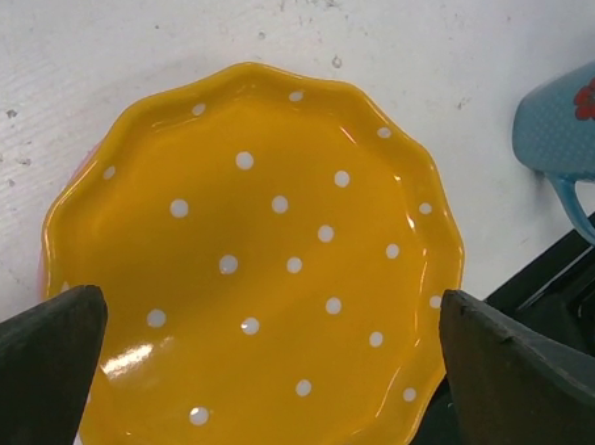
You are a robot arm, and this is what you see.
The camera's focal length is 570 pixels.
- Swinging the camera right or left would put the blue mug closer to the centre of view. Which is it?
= right
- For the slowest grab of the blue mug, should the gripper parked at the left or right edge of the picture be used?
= left
